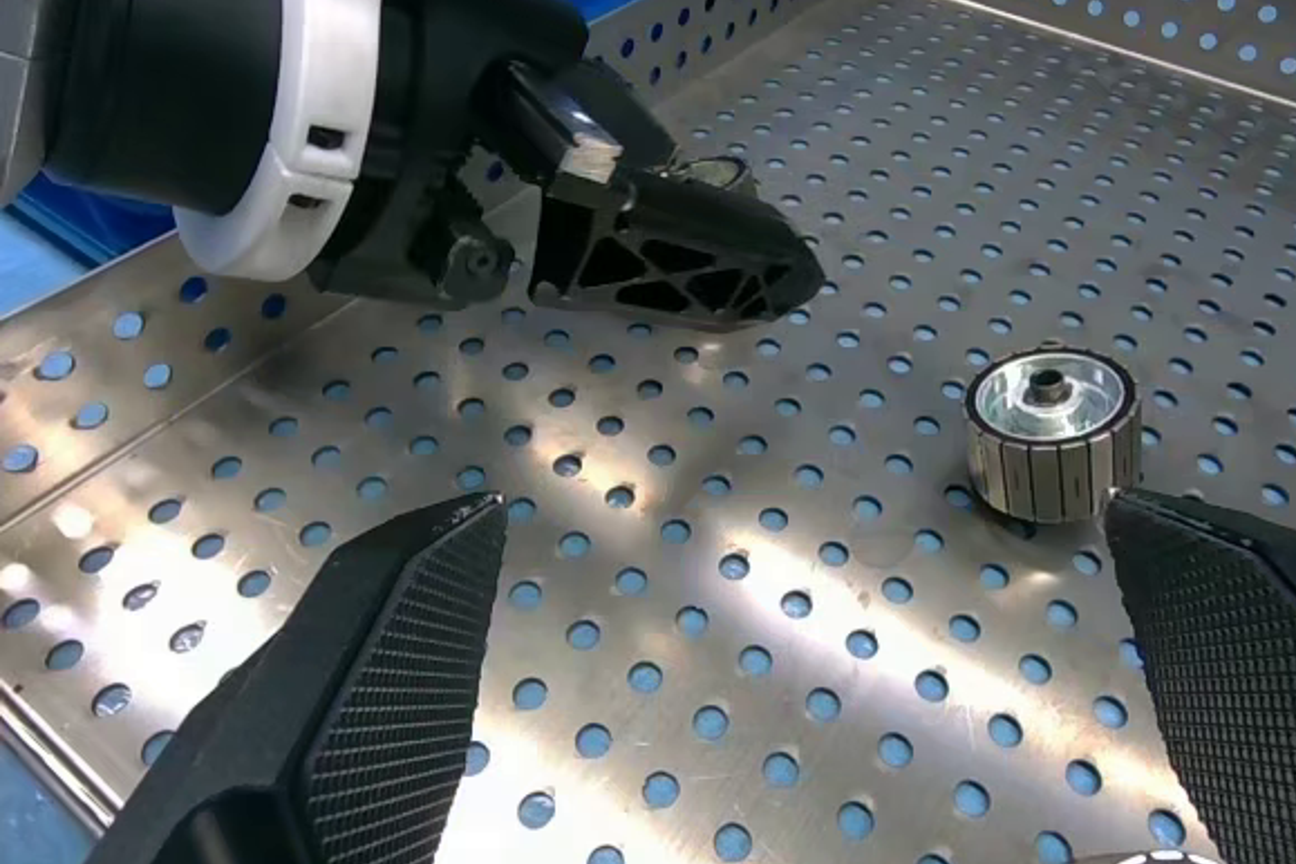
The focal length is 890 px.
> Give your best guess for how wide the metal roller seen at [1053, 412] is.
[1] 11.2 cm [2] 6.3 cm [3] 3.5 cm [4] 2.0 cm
3
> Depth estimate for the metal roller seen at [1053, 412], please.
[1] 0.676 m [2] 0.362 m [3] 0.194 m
3
